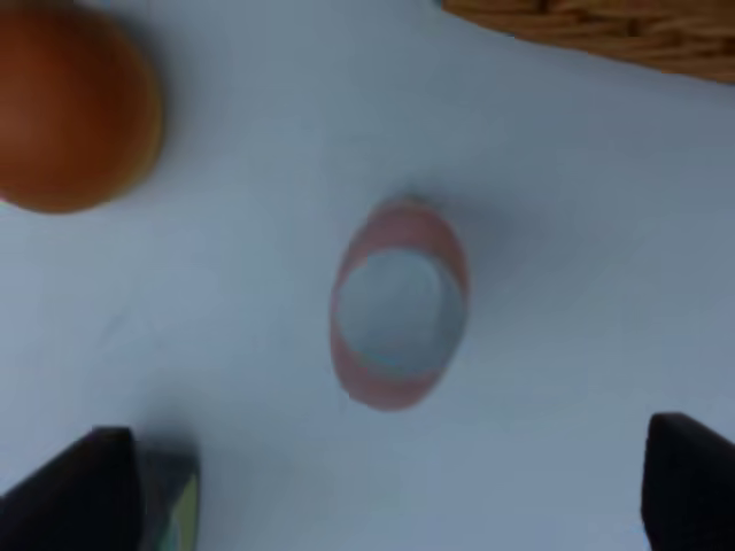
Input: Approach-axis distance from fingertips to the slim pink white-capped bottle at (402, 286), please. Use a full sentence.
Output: To be level with the slim pink white-capped bottle at (402, 286), the gripper must still advance 5.9cm.
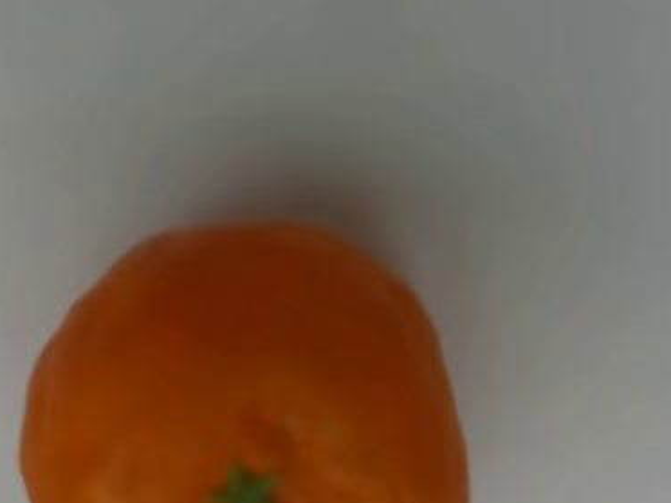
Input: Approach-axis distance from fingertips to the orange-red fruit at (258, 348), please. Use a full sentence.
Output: To be level with the orange-red fruit at (258, 348), the gripper must still advance 4.7cm.
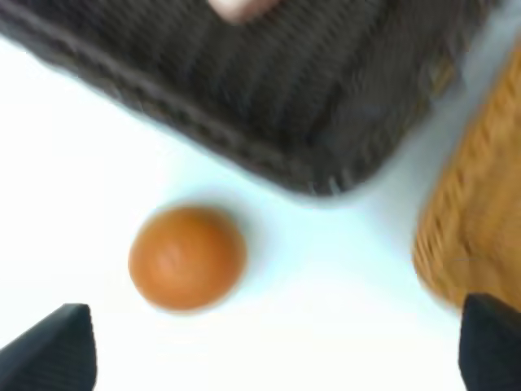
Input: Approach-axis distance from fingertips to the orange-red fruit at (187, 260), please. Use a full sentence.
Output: To be level with the orange-red fruit at (187, 260), the gripper must still advance 12.8cm.
